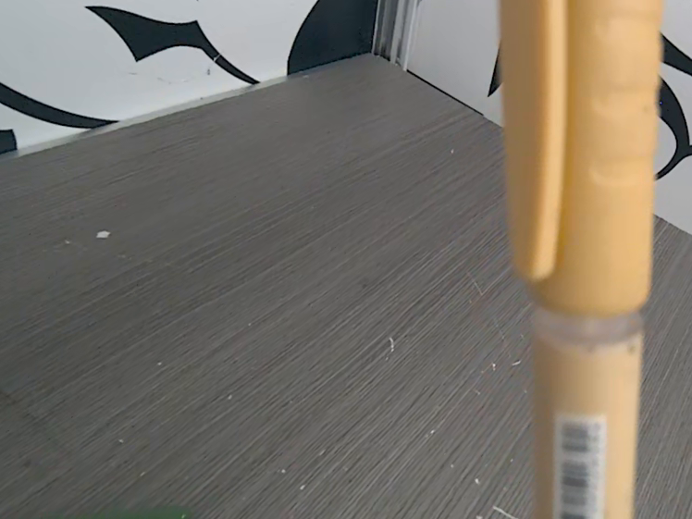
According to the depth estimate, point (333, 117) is 672 mm from the camera.
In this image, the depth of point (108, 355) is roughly 438 mm.
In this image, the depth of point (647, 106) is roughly 47 mm.
